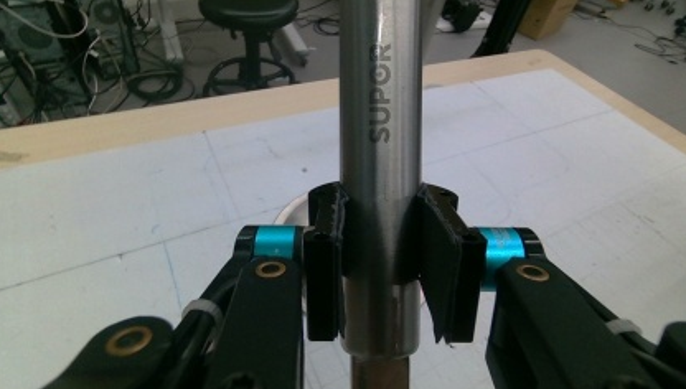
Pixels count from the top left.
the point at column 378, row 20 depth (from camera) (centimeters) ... 9
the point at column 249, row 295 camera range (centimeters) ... 6
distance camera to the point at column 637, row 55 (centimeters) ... 248
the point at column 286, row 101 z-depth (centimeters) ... 47
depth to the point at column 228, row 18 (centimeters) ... 106
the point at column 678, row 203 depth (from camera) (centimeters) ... 42
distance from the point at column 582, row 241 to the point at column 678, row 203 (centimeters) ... 17
